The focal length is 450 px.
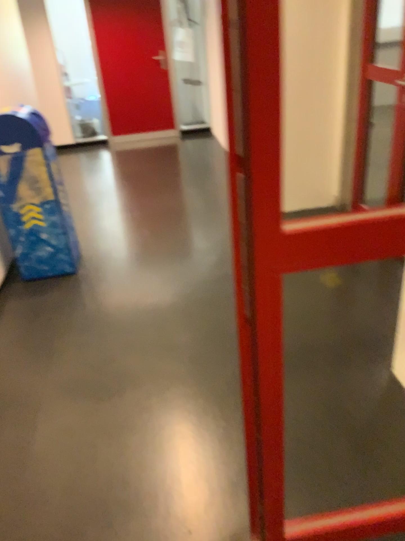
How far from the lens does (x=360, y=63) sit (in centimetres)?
301

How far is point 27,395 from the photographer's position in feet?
7.00

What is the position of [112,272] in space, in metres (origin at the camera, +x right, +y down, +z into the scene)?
(-0.62, 0.05, 3.12)

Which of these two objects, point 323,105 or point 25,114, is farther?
point 323,105

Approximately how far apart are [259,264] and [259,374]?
308mm

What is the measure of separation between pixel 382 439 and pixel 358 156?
2094mm

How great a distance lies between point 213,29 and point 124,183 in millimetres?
4128

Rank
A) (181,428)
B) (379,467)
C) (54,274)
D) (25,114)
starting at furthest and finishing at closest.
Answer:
(54,274) → (25,114) → (181,428) → (379,467)

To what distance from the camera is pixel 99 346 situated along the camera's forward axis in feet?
7.92

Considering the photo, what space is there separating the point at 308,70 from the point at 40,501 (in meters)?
3.14

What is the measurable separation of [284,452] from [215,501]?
0.33 m

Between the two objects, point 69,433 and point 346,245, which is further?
point 69,433

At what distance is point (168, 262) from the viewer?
3.18 m

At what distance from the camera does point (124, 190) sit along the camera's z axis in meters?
4.61

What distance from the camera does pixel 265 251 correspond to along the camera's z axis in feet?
2.98

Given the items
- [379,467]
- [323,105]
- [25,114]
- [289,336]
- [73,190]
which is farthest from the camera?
[73,190]

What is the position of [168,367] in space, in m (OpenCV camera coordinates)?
(-0.16, 0.50, 2.22)

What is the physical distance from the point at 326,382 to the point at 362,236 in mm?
1331

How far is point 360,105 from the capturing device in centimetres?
308

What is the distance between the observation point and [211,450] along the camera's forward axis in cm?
176

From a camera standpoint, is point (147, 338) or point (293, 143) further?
point (293, 143)

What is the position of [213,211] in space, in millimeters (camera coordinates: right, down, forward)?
(99, -461, 3941)

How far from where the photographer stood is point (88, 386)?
2146 mm
